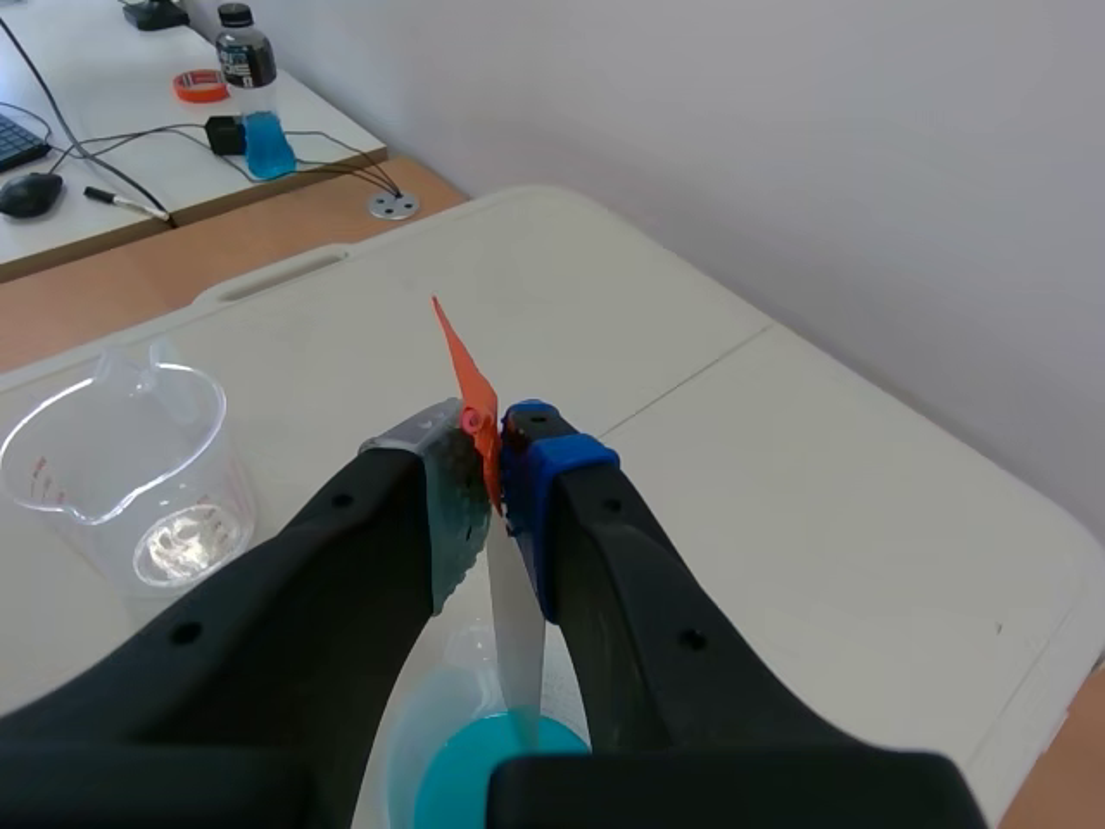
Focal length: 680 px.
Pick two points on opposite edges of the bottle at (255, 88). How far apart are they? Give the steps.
Real span ≈ 6.1 cm
Edges: (231, 95), (273, 84)
Span in the image = √((273 − 231)² + (95 − 84)²) = 43 px
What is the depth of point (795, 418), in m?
0.446
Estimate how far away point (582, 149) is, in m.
0.780
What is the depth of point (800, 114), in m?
0.570
